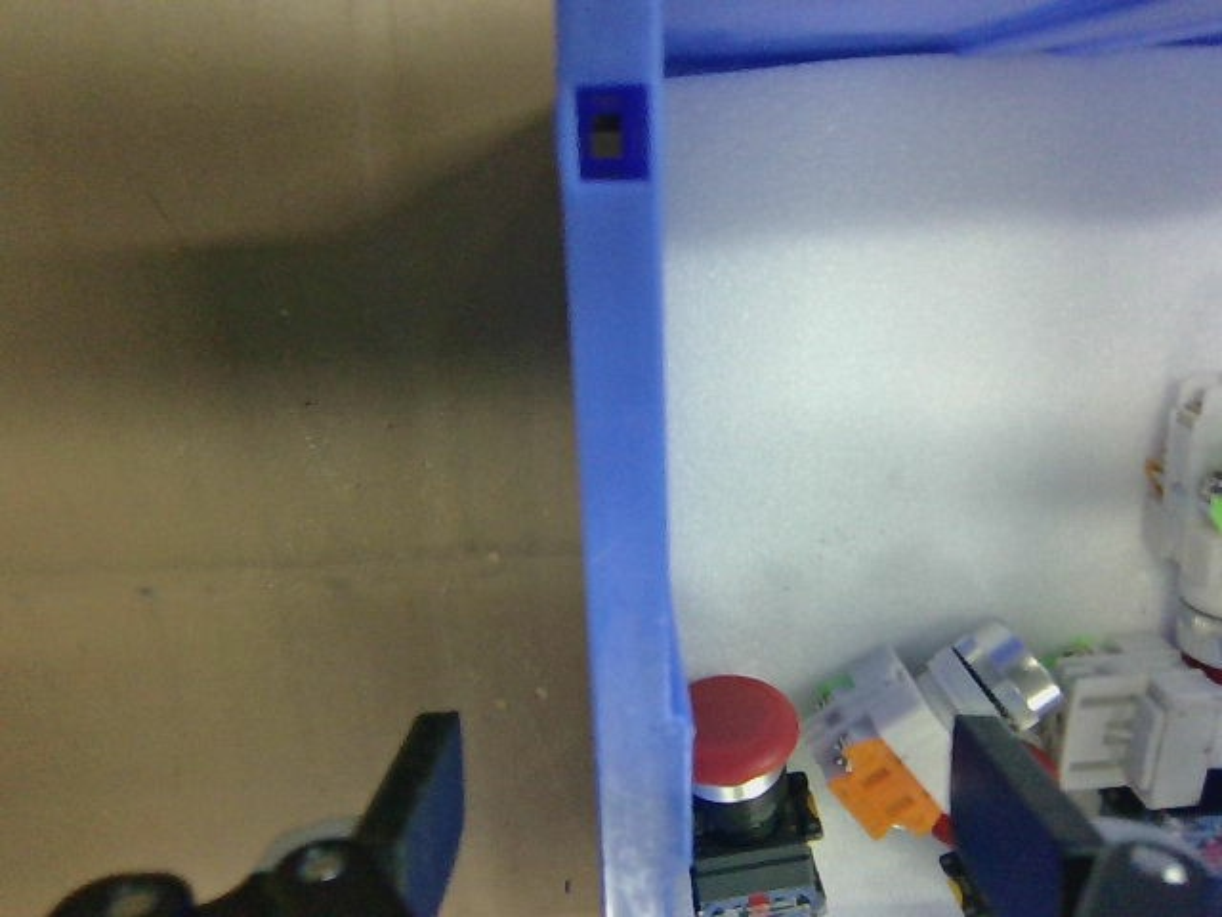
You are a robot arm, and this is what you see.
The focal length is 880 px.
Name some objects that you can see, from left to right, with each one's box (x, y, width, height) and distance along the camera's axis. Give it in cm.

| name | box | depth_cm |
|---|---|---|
| red push button | [689, 674, 111, 113] | 24.8 |
| white plastic connector | [1052, 634, 170, 174] | 26.1 |

